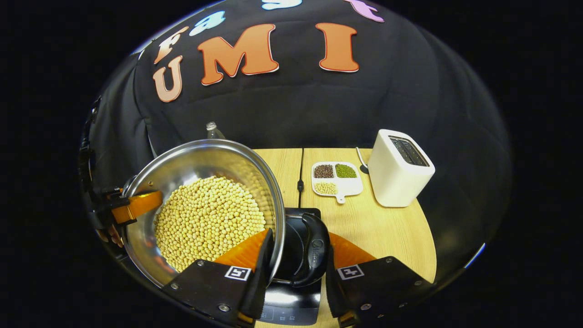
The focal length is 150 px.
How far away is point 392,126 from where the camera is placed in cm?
52.2

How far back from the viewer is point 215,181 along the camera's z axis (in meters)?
0.22

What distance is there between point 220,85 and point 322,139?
53.7cm

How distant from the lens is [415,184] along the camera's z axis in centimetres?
25.9

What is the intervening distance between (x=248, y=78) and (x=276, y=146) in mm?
388

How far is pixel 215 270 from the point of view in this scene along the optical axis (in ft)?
0.21

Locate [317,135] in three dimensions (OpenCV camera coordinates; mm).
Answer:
(127, -219, 637)

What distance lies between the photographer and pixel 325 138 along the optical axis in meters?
0.64

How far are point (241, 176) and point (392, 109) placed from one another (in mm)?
669

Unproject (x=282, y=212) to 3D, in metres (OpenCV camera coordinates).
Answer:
(-0.005, 0.033, 0.125)

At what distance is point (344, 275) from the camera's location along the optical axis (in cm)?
6.2

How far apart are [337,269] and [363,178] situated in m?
0.44

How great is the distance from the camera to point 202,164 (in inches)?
8.37

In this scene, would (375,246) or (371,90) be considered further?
(371,90)

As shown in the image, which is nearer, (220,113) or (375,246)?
(375,246)

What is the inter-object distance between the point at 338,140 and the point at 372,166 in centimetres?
27.5

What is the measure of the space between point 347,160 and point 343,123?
19.2 centimetres

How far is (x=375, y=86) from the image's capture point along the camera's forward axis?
41.6 centimetres

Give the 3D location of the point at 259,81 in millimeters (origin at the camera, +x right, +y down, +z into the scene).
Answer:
(-113, -424, 459)

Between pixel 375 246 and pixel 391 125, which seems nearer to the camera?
pixel 375 246

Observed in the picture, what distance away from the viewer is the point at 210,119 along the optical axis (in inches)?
24.32
